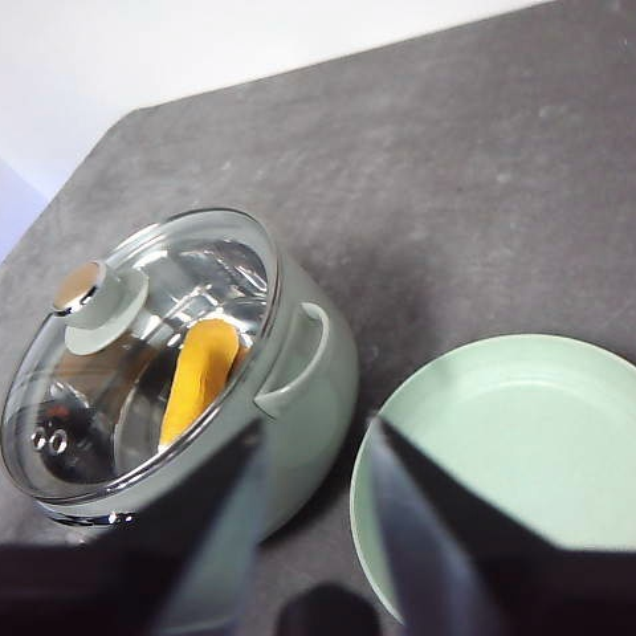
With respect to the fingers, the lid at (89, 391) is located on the left.
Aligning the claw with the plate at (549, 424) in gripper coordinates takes 14cm right and 13cm down.
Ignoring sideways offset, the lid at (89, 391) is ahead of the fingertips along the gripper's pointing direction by 33cm.
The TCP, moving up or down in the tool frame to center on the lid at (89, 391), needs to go 17cm down.
